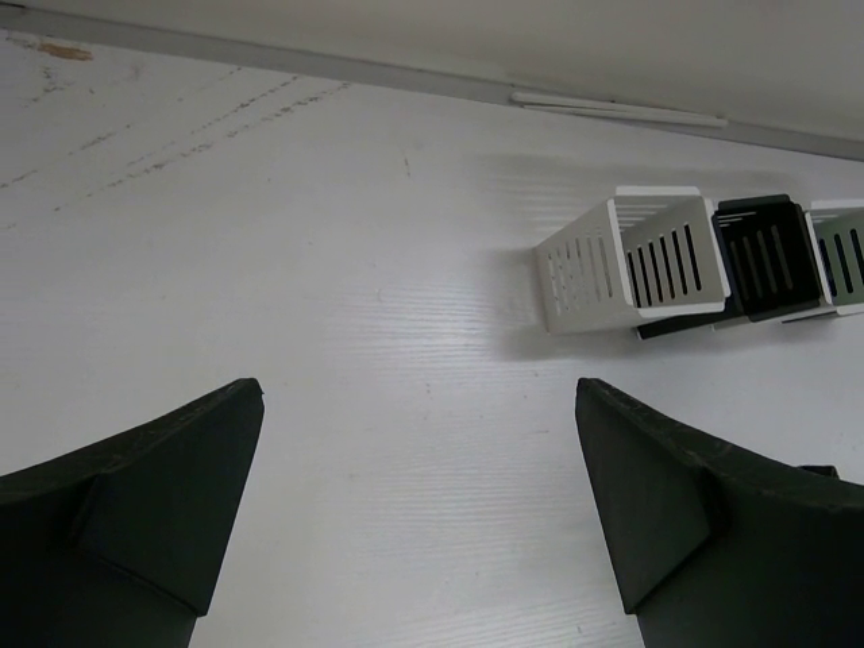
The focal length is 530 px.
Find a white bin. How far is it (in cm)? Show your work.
Pixel: (589, 263)
Endpoints: (539, 273), (715, 241)
Size in pixels = sqrt((715 - 539)^2 + (273 - 241)^2) = 179 px
Real size: about 12.7 cm
Depth = focal length * real size / size in pixels = 530 * 12.7 / 179 = 37.6 cm
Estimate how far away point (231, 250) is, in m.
0.363
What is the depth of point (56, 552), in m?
0.071
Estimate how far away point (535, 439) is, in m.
0.406
